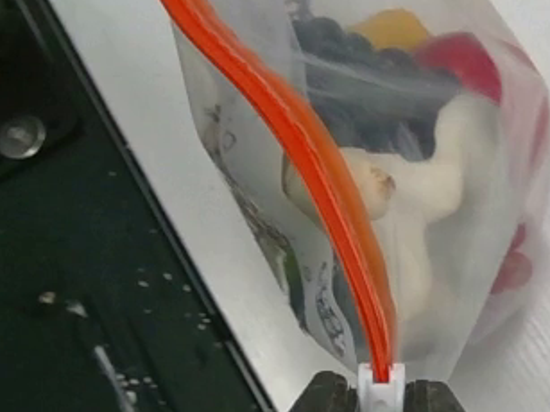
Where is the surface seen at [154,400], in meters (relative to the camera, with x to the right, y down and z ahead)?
(-0.065, 0.108, 0.432)

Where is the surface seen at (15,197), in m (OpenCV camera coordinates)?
(-0.155, -0.003, 0.502)

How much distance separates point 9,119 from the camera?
51.8 centimetres

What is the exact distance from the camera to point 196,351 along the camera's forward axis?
0.44 metres

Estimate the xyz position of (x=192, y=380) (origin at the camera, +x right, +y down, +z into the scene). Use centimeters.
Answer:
(-4.4, 9.7, 43.0)

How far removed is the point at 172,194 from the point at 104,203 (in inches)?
1.66

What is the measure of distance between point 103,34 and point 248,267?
191mm

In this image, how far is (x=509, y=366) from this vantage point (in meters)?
0.38

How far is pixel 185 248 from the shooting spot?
1.512 ft

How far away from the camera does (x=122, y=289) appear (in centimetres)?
46.0

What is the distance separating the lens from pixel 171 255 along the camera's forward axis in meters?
0.46

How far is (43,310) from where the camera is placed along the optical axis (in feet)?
1.54

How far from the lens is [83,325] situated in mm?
459

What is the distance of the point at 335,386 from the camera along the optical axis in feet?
0.43

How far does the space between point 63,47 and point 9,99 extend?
4.8 centimetres
